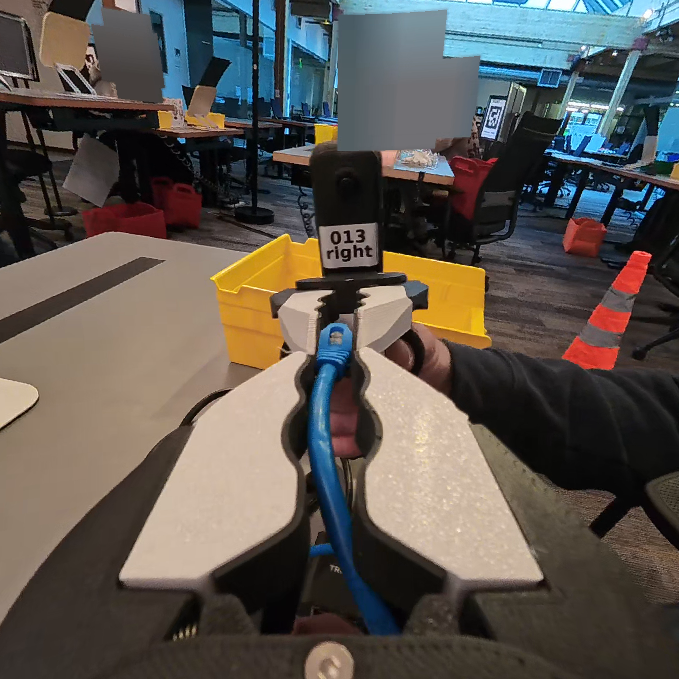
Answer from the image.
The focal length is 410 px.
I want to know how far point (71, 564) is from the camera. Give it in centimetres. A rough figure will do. 6 centimetres
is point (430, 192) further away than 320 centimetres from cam no
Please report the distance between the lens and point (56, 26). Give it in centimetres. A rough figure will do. 217 centimetres
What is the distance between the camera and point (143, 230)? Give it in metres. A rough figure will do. 2.73 metres
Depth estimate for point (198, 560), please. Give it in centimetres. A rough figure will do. 6 centimetres
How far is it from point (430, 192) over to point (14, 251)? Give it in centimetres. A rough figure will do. 225 centimetres
